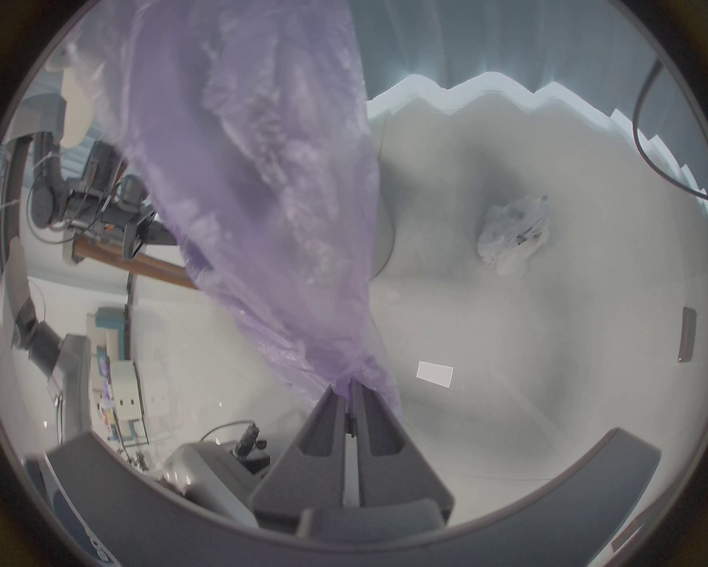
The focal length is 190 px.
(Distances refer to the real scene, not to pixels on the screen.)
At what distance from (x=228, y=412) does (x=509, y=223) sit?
761 millimetres

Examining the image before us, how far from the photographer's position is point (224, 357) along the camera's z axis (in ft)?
1.53

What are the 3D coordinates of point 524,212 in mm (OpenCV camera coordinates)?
(216, -90, 185)

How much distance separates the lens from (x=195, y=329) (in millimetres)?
584

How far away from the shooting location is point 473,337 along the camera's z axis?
248 mm

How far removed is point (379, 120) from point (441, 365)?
0.55m

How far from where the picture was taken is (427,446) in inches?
9.32

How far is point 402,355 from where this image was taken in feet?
0.94

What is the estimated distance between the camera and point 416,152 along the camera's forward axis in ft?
1.11

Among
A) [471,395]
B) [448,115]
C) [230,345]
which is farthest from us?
[230,345]

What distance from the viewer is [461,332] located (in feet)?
0.84

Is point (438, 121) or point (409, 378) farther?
point (438, 121)

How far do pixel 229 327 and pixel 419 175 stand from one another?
59.5cm

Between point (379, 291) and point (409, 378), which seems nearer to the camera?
point (409, 378)

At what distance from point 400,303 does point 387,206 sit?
0.18 m

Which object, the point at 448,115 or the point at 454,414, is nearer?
the point at 454,414

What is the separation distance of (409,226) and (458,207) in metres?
0.09

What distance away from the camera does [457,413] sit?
0.23 meters

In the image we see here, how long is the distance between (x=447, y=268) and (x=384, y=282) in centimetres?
10.4

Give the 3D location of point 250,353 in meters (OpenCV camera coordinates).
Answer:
(-0.259, 0.173, 0.430)

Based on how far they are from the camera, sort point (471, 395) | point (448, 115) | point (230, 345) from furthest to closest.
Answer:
point (230, 345)
point (448, 115)
point (471, 395)

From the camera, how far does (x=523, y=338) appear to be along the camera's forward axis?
0.709 feet

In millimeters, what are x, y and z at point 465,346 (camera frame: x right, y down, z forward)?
(165, 92, 250)
